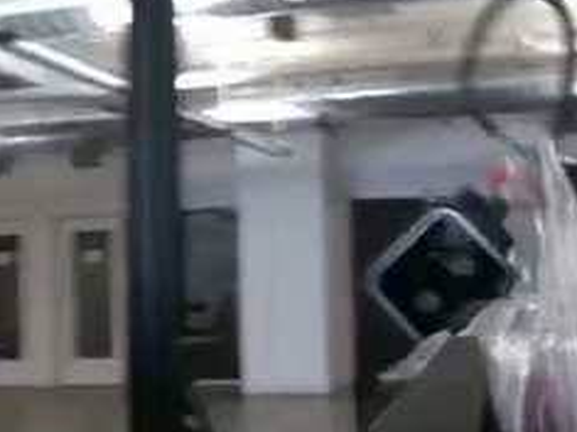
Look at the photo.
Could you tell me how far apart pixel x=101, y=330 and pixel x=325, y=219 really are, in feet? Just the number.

5.0

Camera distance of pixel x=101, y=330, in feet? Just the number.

16.6

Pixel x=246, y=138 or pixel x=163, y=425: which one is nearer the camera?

pixel x=163, y=425

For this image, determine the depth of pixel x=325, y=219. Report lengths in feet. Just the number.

16.7

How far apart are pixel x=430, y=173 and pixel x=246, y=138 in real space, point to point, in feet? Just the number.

4.0

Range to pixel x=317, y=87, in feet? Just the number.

16.0

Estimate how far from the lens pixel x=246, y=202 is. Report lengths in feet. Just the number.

17.1

